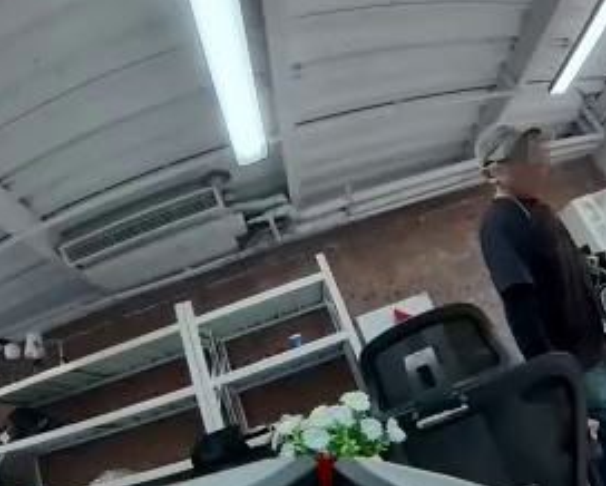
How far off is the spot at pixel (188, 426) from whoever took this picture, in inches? Around 89.1 inches.
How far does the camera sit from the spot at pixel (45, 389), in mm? Around 2088 millimeters.
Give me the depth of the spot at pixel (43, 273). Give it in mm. Around 2604 millimeters.
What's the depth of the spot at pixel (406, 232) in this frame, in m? Around 2.935 meters.
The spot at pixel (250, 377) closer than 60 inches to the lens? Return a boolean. False
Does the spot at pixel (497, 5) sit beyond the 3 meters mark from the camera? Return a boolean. False
